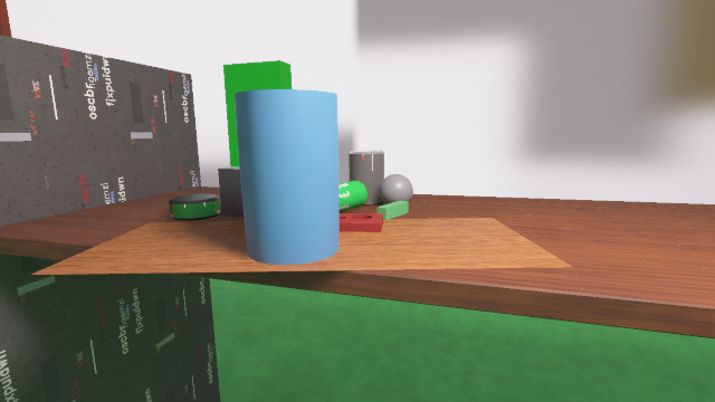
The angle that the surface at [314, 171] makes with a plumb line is 1°.
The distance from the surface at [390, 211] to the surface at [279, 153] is 29 centimeters.
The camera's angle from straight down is 80°.
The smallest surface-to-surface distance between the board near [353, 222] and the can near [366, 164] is 13 centimeters.
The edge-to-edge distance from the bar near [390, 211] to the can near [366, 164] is 7 centimeters.
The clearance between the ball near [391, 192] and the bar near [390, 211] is 1 centimeter.
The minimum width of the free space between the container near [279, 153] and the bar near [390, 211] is 14 centimeters.
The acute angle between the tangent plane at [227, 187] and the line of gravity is 0°.
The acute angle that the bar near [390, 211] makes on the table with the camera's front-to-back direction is 38°.
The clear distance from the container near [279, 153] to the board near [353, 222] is 4 centimeters.
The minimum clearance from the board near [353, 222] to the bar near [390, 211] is 1 centimeter.
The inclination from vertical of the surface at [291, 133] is 0°.
